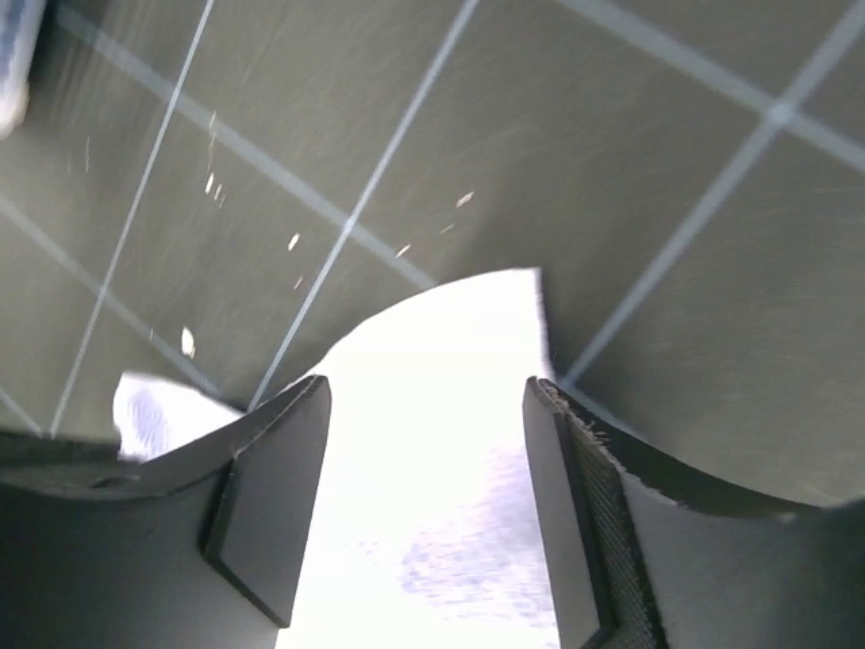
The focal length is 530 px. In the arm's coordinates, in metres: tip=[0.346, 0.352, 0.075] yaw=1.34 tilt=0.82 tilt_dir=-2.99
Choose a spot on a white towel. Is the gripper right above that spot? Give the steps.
White towel: pixel (425, 555)
Where the gripper would land: (478, 355)
Offset right in the image ~ -0.019 m
Offset up in the image ~ -0.082 m
Image right, in the arm's axes = (cos(yaw), sin(yaw)) = (cos(1.34), sin(1.34)) = (0.229, 0.973)
Image up, in the arm's axes = (-sin(yaw), cos(yaw)) = (-0.973, 0.229)
Move = offset right * image right + offset up * image up = -0.019 * (0.229, 0.973) + (-0.082) * (-0.973, 0.229) = (0.075, -0.037) m
Goal = tip + move = (0.346, 0.352) + (0.075, -0.037) = (0.421, 0.315) m
Length of the move = sqrt(0.075**2 + (-0.037)**2) = 0.084 m
Lined up (within 0.02 m)? 0.084 >= 0.02, so no
